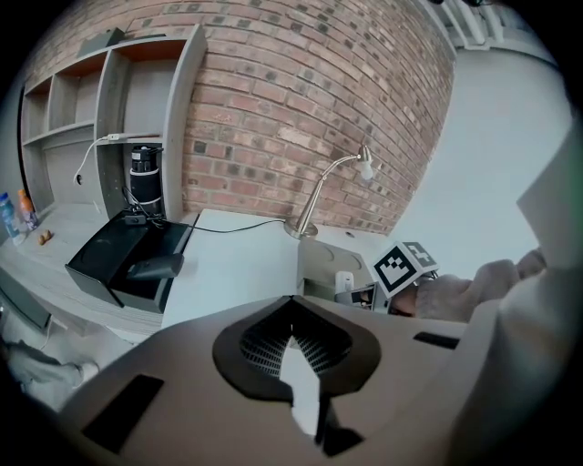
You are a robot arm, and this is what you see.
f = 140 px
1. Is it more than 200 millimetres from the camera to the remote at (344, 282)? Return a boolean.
true
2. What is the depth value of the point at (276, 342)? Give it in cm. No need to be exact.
8 centimetres
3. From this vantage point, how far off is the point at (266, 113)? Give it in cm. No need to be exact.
37 centimetres
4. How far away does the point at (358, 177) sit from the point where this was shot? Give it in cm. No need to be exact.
61 centimetres
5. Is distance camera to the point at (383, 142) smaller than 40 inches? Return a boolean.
true
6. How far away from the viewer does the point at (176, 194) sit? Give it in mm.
368 millimetres
